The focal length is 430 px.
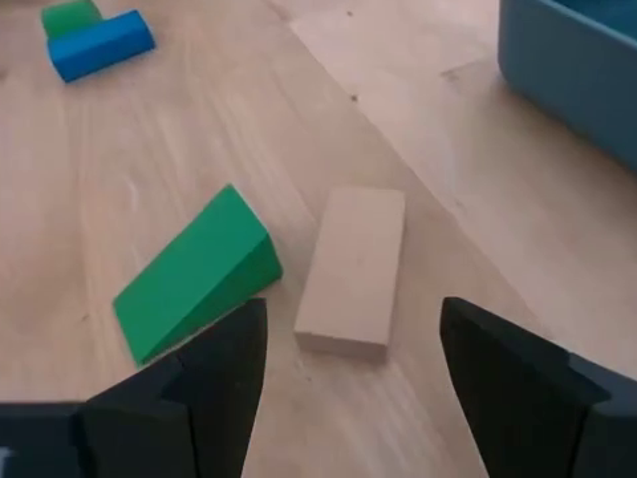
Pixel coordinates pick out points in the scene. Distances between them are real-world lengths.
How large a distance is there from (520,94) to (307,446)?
0.576ft

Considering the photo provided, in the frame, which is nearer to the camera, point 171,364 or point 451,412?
point 171,364

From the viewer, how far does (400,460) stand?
0.118 m

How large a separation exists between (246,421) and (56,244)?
0.472ft

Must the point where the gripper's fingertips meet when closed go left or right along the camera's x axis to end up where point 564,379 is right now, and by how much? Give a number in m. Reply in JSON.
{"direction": "right", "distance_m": 0.029}

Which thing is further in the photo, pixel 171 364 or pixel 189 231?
pixel 189 231

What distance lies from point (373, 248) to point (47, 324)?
0.410 feet

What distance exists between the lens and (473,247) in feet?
0.508

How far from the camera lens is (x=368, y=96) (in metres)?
0.212

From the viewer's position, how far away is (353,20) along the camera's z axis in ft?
0.836

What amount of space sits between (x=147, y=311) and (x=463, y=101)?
0.539 ft

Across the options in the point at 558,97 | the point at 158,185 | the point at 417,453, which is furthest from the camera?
the point at 158,185

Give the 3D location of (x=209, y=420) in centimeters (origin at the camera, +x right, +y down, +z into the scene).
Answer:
(-1.6, 2.7, 6.3)

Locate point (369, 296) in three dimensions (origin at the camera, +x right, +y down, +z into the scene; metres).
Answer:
(0.016, 0.018, 0.134)

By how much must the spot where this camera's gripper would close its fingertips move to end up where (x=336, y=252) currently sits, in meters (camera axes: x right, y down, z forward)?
(-0.003, -0.014, 0.036)

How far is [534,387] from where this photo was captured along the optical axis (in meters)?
0.069

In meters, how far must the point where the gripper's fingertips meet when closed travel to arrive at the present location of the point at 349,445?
0.042

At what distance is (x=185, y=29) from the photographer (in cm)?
27.5

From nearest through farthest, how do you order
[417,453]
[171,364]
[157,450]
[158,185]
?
[157,450], [171,364], [417,453], [158,185]

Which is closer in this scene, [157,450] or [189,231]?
[157,450]

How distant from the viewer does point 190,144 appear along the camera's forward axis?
20.8 centimetres

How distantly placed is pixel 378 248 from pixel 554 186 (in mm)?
77

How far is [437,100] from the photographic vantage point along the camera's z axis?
8.03 inches

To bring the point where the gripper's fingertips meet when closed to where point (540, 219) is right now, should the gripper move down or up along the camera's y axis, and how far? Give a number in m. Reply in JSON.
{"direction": "up", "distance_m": 0.026}

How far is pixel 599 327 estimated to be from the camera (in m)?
0.132

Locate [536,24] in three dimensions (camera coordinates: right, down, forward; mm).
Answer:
(80, -79, 158)

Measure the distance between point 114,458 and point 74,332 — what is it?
0.137 m
